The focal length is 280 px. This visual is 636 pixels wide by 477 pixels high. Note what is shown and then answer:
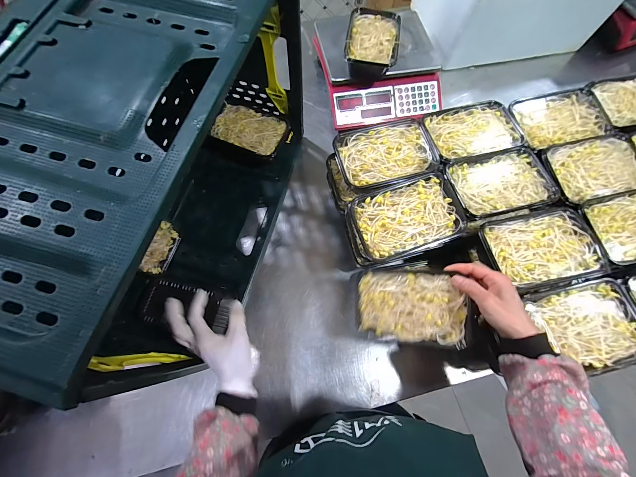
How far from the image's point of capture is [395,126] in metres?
0.549

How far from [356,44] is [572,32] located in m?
0.685

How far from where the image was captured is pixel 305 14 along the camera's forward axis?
1.944 meters

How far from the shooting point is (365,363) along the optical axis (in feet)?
1.880

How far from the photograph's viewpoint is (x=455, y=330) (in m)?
0.442

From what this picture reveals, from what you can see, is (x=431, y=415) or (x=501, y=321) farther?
(x=431, y=415)

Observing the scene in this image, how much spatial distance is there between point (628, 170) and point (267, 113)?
756 millimetres

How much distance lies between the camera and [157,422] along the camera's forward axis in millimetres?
532

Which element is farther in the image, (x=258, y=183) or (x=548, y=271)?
(x=258, y=183)

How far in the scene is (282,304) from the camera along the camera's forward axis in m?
0.614

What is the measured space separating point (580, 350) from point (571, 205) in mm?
246

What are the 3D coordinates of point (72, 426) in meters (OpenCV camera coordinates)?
(-0.452, 0.347, 0.516)

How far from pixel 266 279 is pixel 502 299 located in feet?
1.444

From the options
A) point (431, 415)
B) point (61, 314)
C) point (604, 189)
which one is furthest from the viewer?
point (431, 415)

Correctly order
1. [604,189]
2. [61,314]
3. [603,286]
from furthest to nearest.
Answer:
1. [604,189]
2. [603,286]
3. [61,314]

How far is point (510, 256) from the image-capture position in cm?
46.4

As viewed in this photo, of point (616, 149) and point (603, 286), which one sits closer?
point (603, 286)

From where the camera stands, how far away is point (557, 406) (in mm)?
333

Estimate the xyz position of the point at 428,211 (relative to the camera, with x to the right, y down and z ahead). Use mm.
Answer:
(190, -47, 484)

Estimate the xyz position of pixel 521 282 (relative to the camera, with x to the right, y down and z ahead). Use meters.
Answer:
(0.326, 0.070, 0.449)

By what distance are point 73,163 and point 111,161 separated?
0.037 metres

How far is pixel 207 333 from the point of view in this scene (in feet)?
1.316

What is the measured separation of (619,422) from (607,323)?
1.468m
